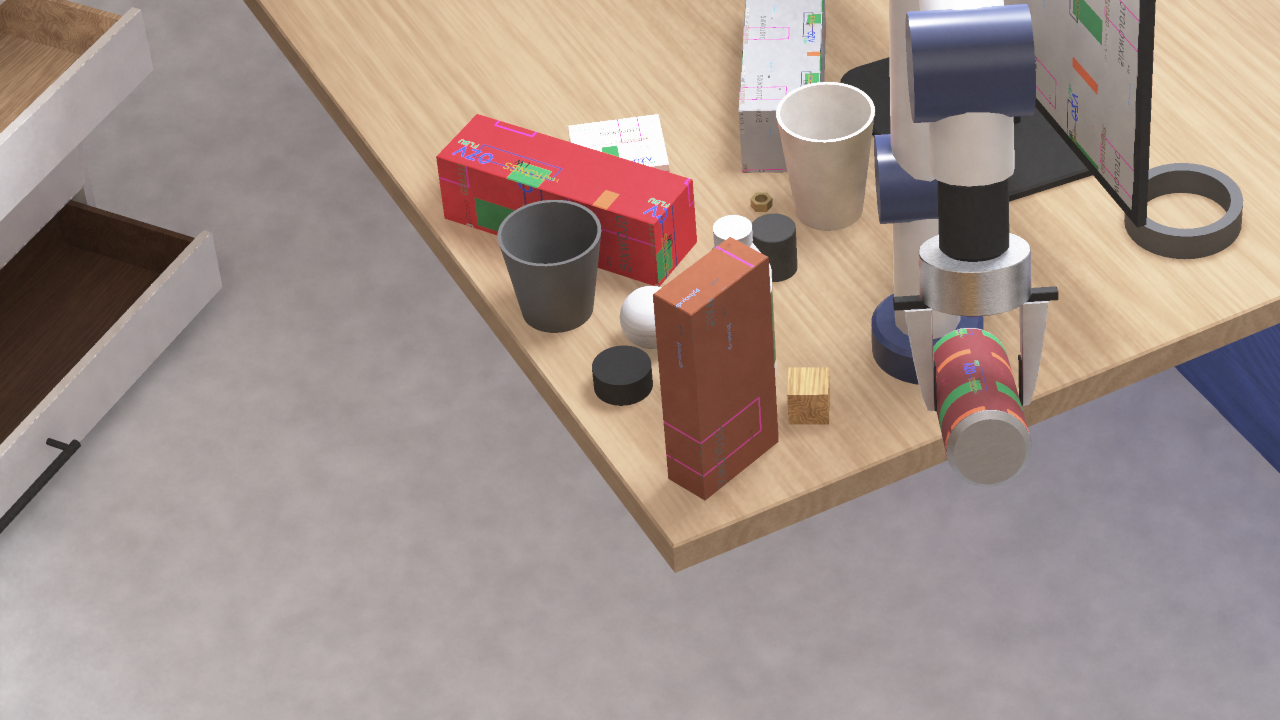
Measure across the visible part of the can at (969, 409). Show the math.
Real span ≈ 5.2 cm
Endpoints: (938, 418), (1018, 396)
Span in pixels = √((1018 - 938)² + (418 - 396)²) = 83 px
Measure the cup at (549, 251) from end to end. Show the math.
Real span ≈ 10.7 cm
Endpoints: (549, 200), (549, 332)
Span in pixels = 332 - 200 = 132 px
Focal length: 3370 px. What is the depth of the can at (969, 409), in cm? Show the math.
Depth = focal length × real span / span in pixels = 3370 × 5.2 / 83 = 211.1 cm
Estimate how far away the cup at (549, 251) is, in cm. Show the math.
Depth = focal length × real span / span in pixels = 3370 × 10.7 / 132 = 273.2 cm
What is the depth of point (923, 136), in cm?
249.8
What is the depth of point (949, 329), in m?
2.641
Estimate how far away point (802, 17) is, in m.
2.915
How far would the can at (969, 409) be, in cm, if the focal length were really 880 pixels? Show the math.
Depth = focal length × real span / span in pixels = 880 × 5.2 / 83 = 55.1 cm
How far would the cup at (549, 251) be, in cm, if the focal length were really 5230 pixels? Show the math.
Depth = focal length × real span / span in pixels = 5230 × 10.7 / 132 = 423.9 cm
